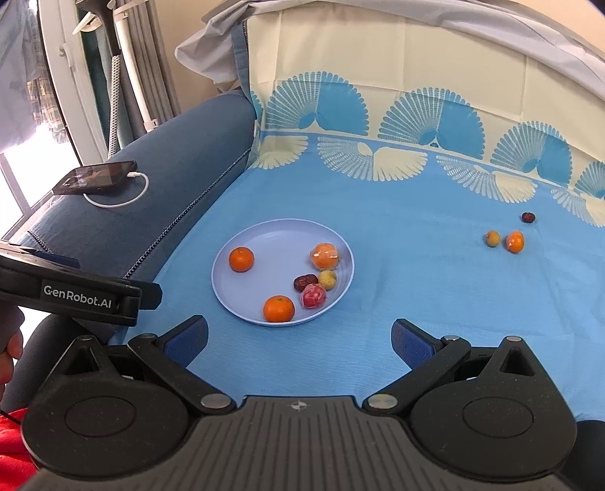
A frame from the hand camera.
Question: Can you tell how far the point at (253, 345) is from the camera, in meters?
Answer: 0.327 m

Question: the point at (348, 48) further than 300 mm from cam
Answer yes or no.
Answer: Yes

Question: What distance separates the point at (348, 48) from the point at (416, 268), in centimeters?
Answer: 53.7 cm

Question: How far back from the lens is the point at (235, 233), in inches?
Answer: 18.8 in

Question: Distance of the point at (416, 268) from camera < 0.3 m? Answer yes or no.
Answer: No

